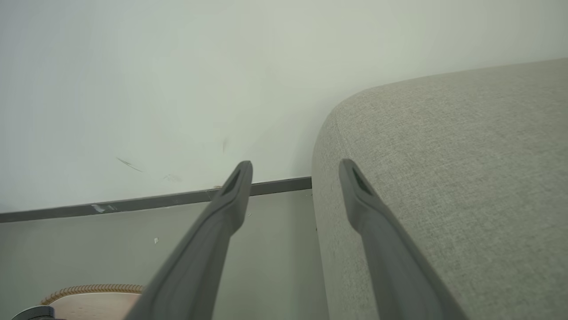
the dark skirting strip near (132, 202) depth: 64.2 centimeters
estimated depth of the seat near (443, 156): 16.6 centimeters
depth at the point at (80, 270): 53.4 centimeters
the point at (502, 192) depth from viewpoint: 13.2 centimeters
